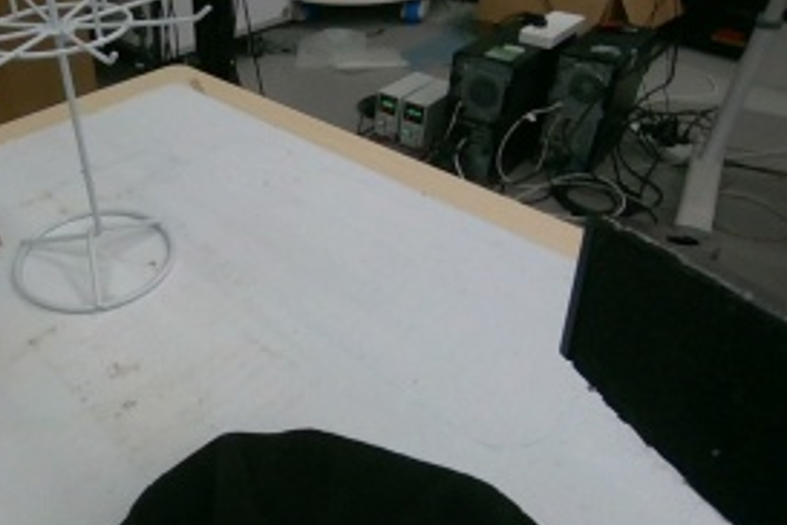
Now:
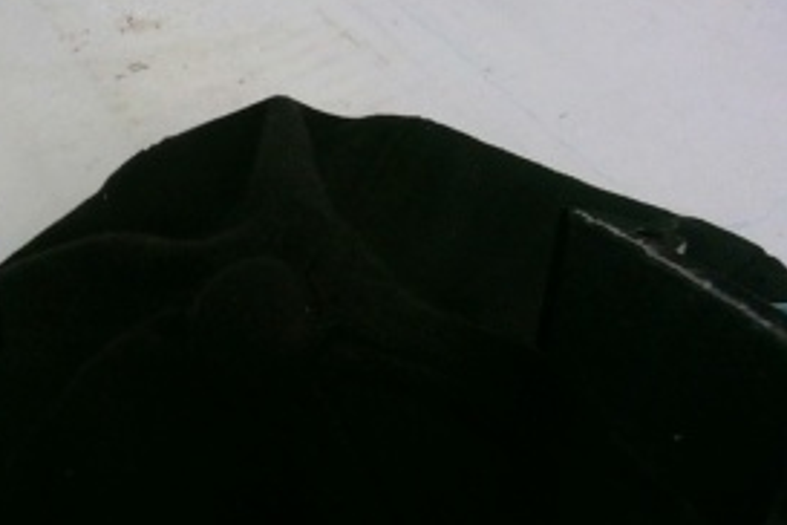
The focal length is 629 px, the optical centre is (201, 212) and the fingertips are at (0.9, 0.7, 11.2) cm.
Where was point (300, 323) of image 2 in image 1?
out of view
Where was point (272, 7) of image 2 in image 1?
[211, 336]
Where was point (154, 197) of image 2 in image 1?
[162, 524]
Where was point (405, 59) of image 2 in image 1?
[306, 360]
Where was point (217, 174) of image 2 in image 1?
[198, 497]
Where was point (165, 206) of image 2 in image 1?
out of view
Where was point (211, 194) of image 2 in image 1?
[197, 512]
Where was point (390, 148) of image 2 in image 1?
[297, 457]
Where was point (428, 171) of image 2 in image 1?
[321, 470]
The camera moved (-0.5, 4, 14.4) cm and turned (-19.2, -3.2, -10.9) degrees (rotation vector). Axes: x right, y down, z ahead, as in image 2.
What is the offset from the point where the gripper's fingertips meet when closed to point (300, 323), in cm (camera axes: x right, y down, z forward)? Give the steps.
Match in image 1: out of view, so can't triangulate
Depth ≈ 12.6 cm
Right of the camera = (x − centre x) × depth ÷ focal length = (300 − 201) × 12.6 ÷ 629 = 2.0 cm
Down from the camera = (y − centre y) × depth ÷ focal length = (323 − 212) × 12.6 ÷ 629 = 2.2 cm
Offset = (right, down, depth) − fingertips = (2.0, 2.2, 12.6) − (0.9, 0.7, 11.2) = (1.1, 1.5, 1.4) cm
Would closing now pinch that exact spot? no
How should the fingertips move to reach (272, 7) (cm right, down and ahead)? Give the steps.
Match in image 1: (211, 336)
Lens distortion: small
Without the rotation = (211, 336) rotated by (19.2, 3.2, 10.9) degrees = (243, 127)
Parallax in y = 127 − 7 = 120 px
Pixels from centre = 127 − 212 = -85 px
Depth = (focal length × move down − pixels from centre × move ahead) ÷ parallax = (629 × 4 − (-85) × 14.4) ÷ 120 = (2516 − (-1224)) ÷ 120 = 3740 ÷ 120 = 31.2 cm
Right of the camera = (x − centre x) × depth ÷ focal length = (272 − 201) × 31.2 ÷ 629 = 3.5 cm
Down from the camera = (y − centre y) × depth ÷ focal length = (7 − 212) × 31.2 ÷ 629 = -10.2 cm
Offset = (right, down, depth) − fingertips = (3.5, -10.2, 31.2) − (0.9, 0.7, 11.2) = (2.6, -10.9, 20.0) cm
Would closing now pinch that exact spot? no
